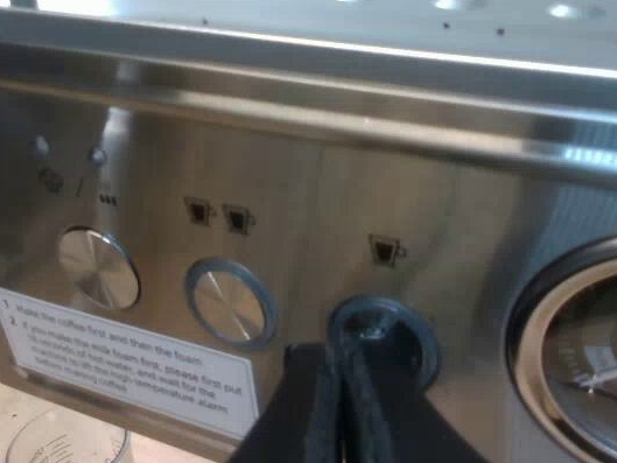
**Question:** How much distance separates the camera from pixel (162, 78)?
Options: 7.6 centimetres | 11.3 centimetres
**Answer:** 11.3 centimetres

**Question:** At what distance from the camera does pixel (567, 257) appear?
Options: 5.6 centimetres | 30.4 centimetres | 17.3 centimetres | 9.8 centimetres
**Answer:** 9.8 centimetres

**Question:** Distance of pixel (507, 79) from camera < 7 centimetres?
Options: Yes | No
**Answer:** No

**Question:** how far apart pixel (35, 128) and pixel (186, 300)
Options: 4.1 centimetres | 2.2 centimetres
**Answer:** 4.1 centimetres

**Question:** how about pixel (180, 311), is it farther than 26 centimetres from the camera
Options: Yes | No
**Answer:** No

